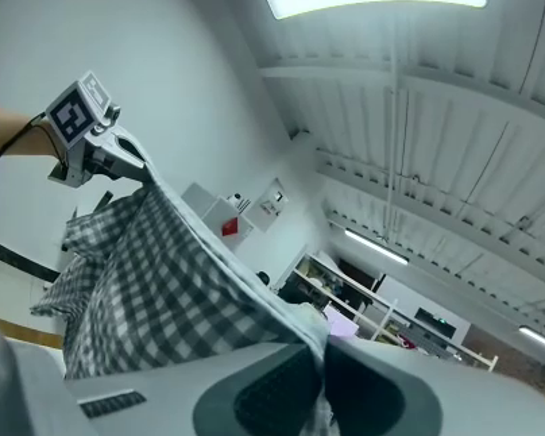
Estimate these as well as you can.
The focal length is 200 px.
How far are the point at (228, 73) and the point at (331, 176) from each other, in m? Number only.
1.73
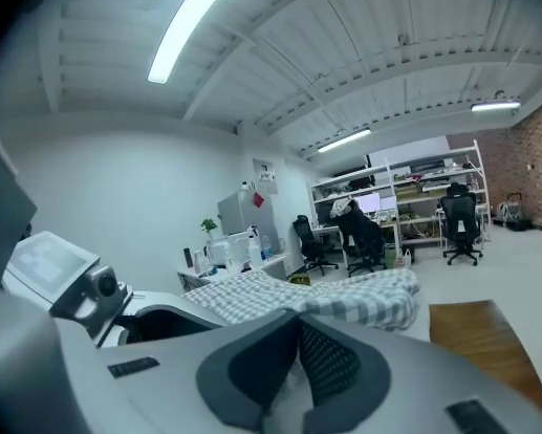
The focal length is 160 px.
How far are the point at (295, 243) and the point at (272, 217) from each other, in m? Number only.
1.04
